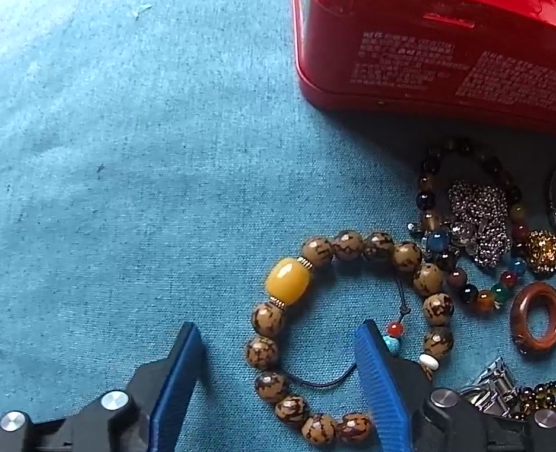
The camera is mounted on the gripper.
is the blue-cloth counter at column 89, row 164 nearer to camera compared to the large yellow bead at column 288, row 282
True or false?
false

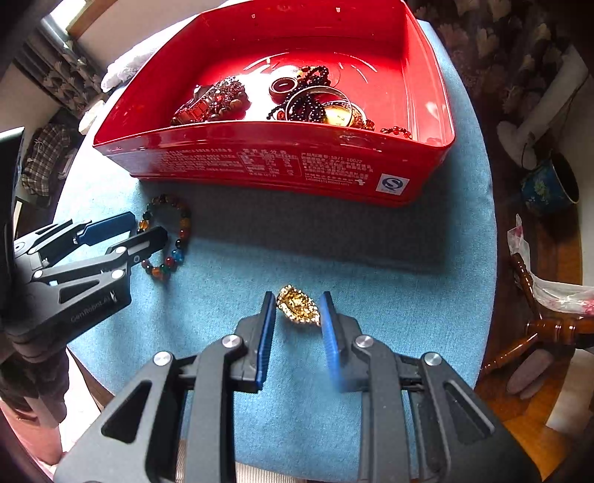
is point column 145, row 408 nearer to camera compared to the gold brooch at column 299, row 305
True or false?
true

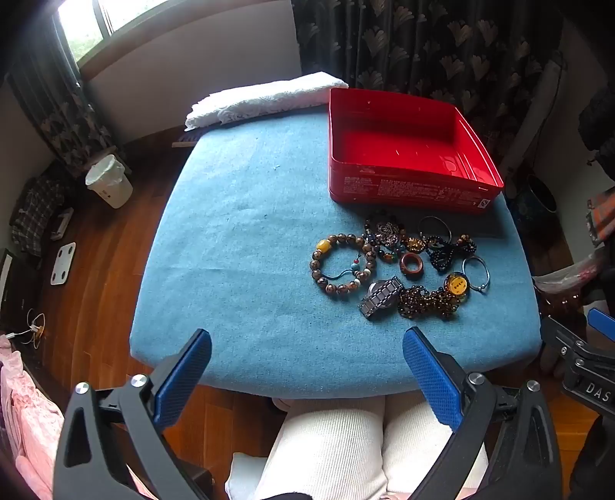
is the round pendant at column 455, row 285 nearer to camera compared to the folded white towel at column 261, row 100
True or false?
true

